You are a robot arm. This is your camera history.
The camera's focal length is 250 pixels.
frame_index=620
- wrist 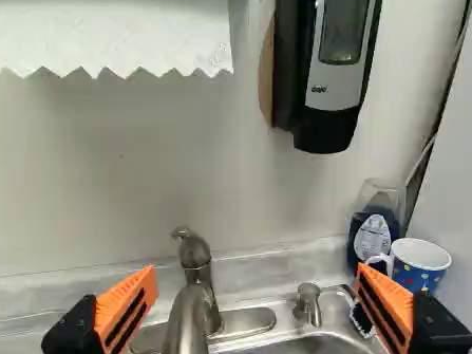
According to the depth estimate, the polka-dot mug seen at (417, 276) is 36.8cm from the camera.
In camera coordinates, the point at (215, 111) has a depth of 42.1cm.
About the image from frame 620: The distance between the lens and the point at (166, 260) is 49.4cm.
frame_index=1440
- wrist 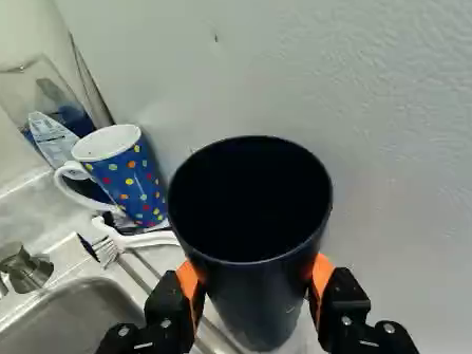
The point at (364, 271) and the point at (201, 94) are 20.4cm apart.
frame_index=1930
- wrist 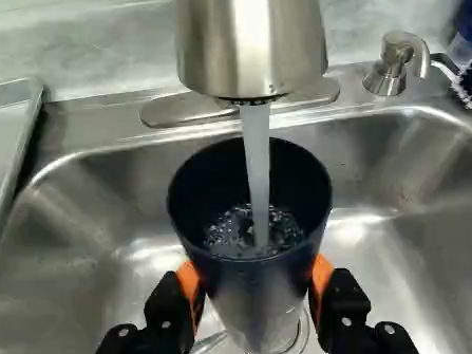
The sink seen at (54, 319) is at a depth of 28.1cm.
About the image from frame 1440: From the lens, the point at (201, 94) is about 23.3cm away.
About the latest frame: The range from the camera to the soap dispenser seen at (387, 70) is 32.8cm.
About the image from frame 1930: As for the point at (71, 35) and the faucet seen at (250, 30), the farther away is the point at (71, 35).
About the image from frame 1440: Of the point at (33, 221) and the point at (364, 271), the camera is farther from the point at (33, 221).
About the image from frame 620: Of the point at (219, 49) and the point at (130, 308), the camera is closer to the point at (130, 308).
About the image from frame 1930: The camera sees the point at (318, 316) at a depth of 13.4cm.
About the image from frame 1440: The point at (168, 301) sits 12.2cm from the camera.
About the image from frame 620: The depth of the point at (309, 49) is 32.7cm.
